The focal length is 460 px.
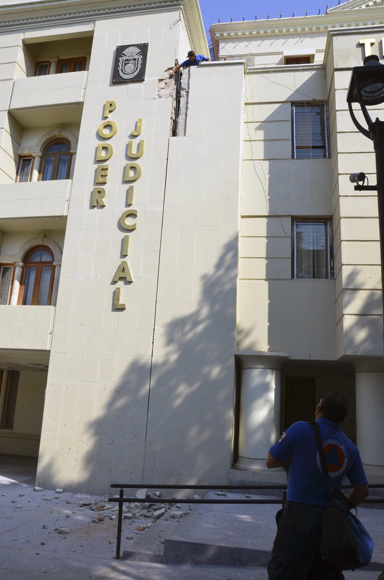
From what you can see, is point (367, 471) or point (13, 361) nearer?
point (367, 471)

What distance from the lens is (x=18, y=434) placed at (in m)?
15.7

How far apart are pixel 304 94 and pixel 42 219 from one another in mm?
8093

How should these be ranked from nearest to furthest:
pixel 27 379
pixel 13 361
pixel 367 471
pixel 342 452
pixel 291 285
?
pixel 342 452, pixel 367 471, pixel 291 285, pixel 13 361, pixel 27 379

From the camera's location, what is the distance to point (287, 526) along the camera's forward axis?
3299 mm

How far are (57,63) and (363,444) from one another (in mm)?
14401

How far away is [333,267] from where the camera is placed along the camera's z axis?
11.4 metres

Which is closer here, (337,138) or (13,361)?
(337,138)

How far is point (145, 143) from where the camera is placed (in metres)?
12.1

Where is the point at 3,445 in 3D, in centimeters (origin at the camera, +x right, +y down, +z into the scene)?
(-652, 539, 1579)

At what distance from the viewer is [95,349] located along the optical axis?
1095 cm

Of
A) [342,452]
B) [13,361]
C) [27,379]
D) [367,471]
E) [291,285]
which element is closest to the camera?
[342,452]

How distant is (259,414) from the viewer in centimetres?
1027

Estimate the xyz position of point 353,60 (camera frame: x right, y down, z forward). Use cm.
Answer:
(414, -587, 1167)

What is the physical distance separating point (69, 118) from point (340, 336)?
10.1 metres

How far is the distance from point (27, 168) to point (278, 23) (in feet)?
34.4

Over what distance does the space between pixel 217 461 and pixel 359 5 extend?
54.5ft

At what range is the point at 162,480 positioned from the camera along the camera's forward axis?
9.92 metres

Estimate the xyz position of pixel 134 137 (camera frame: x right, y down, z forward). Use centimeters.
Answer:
(-155, -411, 1229)

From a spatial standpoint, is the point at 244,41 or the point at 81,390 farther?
the point at 244,41

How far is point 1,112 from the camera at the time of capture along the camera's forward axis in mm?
13672

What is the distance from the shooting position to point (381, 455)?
9594mm

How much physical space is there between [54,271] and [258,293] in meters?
5.79
